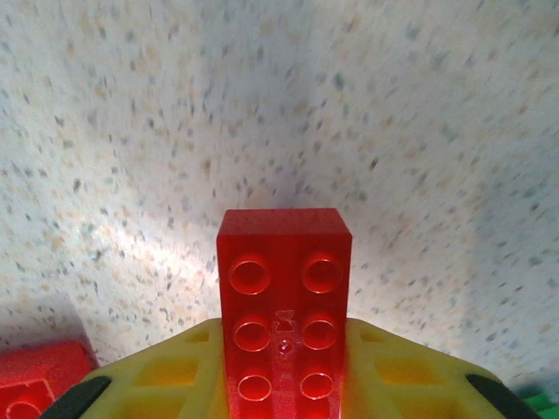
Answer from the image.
Where is the red lego at (x=284, y=297) relative to my fingertips, in my own frame? I need it in mm. Positive means right and down and forward.

-1, -19, -5

